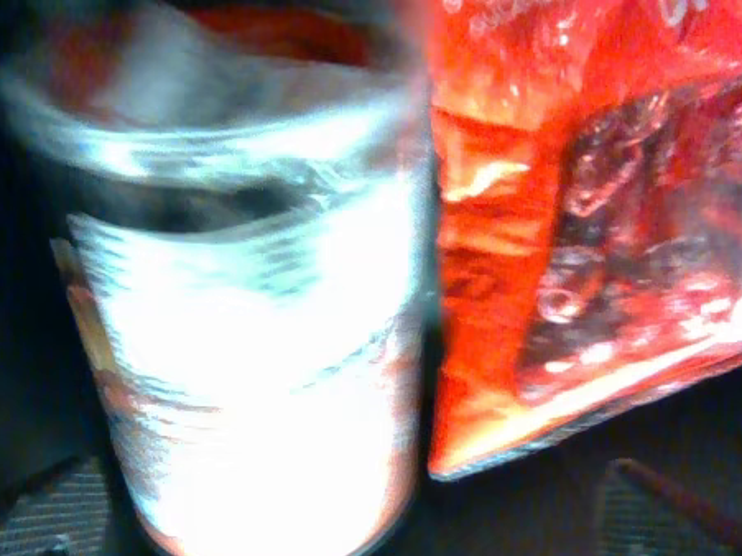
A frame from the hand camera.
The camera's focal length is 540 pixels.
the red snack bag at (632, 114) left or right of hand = right
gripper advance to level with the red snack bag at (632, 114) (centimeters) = 3.1
